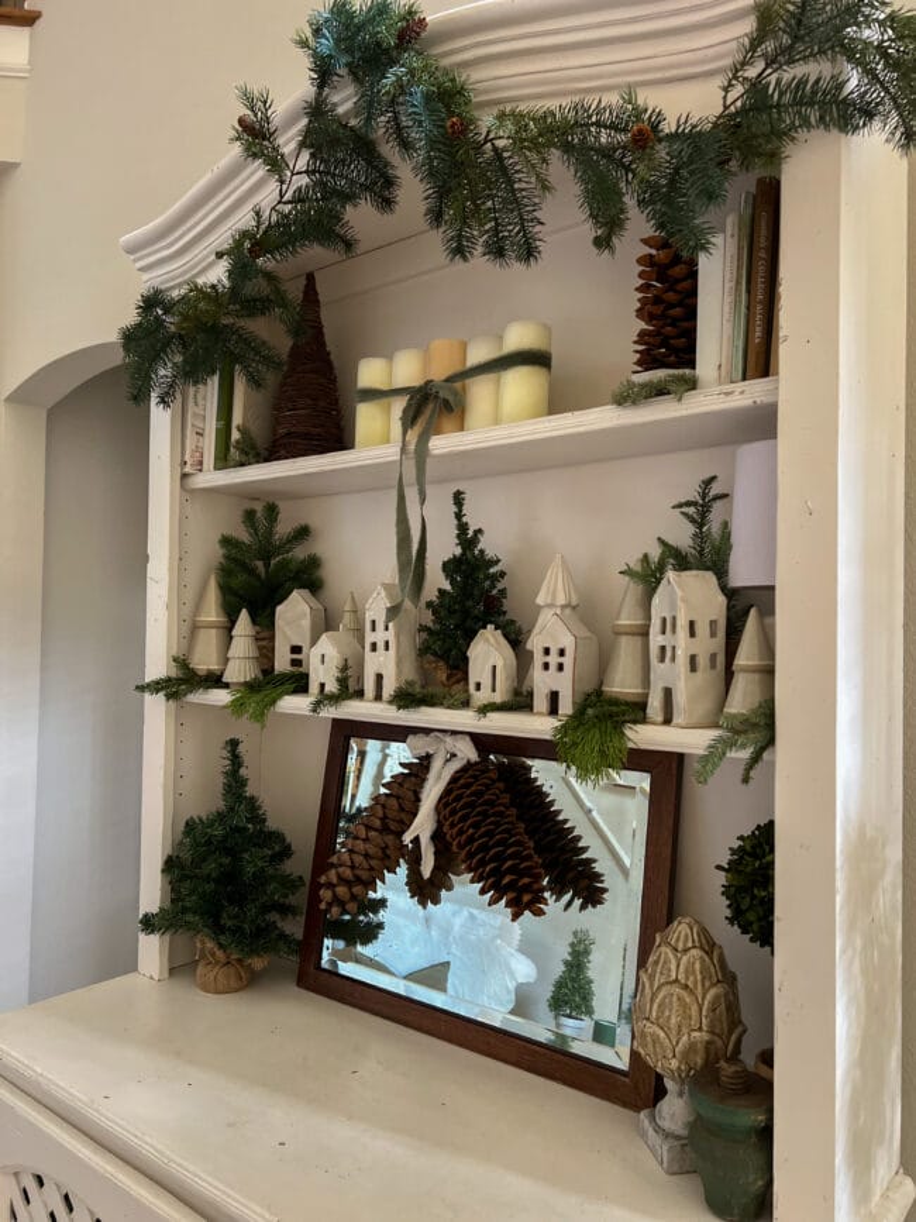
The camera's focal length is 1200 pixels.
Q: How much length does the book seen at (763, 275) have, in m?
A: about 0.22 metres
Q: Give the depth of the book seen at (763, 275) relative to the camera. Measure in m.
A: about 1.32 metres
